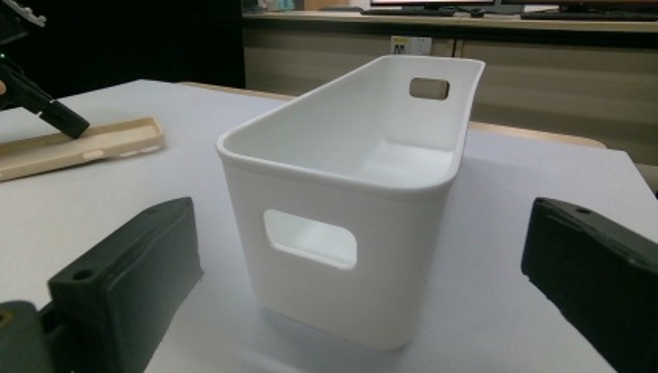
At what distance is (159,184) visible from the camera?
30.8 cm

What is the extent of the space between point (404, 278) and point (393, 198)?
0.038 m

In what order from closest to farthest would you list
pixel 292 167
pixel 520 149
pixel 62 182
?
pixel 292 167 < pixel 62 182 < pixel 520 149

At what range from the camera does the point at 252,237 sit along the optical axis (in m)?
0.153

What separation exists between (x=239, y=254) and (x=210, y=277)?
2.5 cm

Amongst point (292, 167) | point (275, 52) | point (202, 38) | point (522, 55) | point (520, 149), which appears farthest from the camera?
point (275, 52)

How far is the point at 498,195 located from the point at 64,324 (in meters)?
0.307

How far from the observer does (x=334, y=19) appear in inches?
46.97

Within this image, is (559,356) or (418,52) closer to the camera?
(559,356)

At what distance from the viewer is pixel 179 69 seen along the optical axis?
5.041 feet

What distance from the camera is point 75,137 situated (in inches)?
15.02

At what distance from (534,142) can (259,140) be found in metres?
0.345

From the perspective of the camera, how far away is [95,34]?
127.0 centimetres

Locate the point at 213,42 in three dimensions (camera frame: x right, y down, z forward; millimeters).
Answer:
(-489, -608, 1428)

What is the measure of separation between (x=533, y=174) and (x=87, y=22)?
1.541m

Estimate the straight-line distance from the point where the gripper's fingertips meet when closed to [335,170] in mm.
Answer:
171

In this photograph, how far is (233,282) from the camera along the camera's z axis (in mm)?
203

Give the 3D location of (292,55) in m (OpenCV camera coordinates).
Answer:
(-0.177, -0.644, 1.662)

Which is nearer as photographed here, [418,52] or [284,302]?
[284,302]

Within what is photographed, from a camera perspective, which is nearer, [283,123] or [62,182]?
[283,123]

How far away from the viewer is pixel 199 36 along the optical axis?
1.443m

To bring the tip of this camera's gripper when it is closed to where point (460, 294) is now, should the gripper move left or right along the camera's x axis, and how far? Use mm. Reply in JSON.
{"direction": "right", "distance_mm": 69}

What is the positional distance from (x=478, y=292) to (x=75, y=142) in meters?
0.446

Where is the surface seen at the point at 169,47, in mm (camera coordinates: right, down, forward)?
(-702, -612, 1484)

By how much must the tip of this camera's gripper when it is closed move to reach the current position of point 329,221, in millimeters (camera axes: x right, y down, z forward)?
(-8, 7, 14)

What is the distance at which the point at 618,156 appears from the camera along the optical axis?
13.79 inches

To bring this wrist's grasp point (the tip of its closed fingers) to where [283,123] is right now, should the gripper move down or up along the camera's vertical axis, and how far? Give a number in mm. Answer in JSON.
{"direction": "up", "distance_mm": 41}
